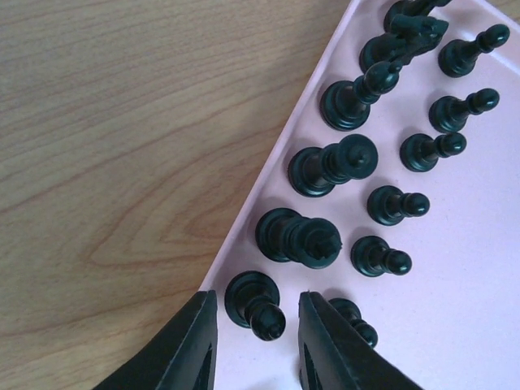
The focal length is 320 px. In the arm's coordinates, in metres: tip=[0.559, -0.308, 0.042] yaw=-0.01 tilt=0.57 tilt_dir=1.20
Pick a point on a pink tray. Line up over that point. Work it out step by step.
Pink tray: pixel (472, 284)
Going straight down, the gripper lands at: (259, 311)
Offset right in the image ≈ 0.096 m
Offset up in the image ≈ 0.001 m
Image right, in the arm's axes = (cos(yaw), sin(yaw)) = (cos(-0.01), sin(-0.01)) = (1.000, -0.010)
Image up, in the arm's axes = (-sin(yaw), cos(yaw)) = (0.010, 1.000)
Move = offset right * image right + offset up * image up = 0.096 * (1.000, -0.010) + 0.001 * (0.010, 1.000) = (0.096, 0.000) m
Goal = tip + move = (0.559, -0.308) + (0.096, 0.000) = (0.655, -0.308) m
Distance to move = sqrt(0.096^2 + 0.000^2) = 0.096 m
Already lined up (within 0.02 m)? 0.096 >= 0.02, so no
